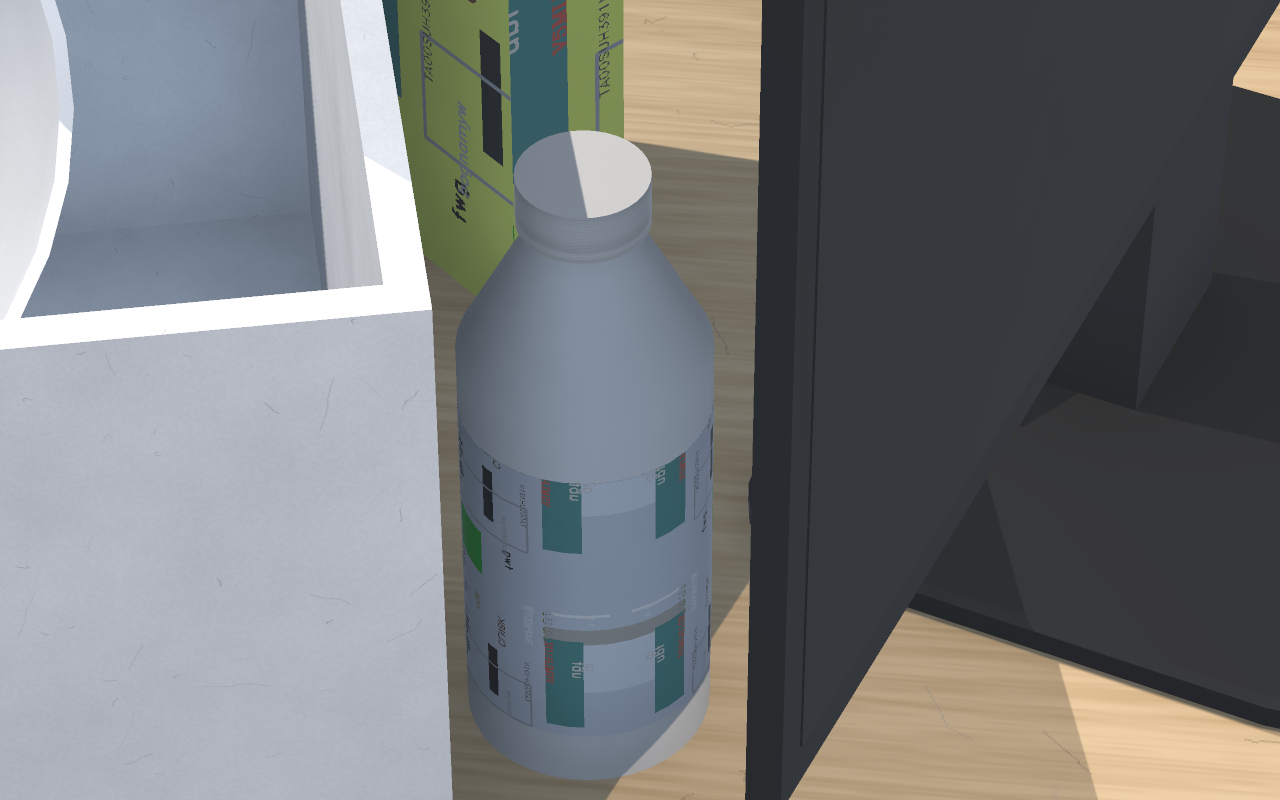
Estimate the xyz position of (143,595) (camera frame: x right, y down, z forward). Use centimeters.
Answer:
(-9.9, 3.9, 91.6)

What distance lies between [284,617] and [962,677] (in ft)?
0.782

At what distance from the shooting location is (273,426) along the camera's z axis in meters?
0.890

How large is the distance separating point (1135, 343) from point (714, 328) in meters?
0.117

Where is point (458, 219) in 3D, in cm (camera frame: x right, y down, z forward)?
(-4.7, -4.7, 120.1)

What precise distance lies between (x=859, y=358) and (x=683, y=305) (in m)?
0.134

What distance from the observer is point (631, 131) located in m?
1.265

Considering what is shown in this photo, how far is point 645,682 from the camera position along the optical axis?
1.067m

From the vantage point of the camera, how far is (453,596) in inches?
44.51

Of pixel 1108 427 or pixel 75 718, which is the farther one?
pixel 1108 427

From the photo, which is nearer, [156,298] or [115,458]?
[115,458]

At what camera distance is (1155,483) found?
114.6 centimetres

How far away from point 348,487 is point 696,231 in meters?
0.343

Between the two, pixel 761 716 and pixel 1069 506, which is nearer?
pixel 761 716

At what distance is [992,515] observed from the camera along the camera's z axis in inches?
44.77

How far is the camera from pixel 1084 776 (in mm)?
1086

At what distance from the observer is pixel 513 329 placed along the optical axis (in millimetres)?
1009
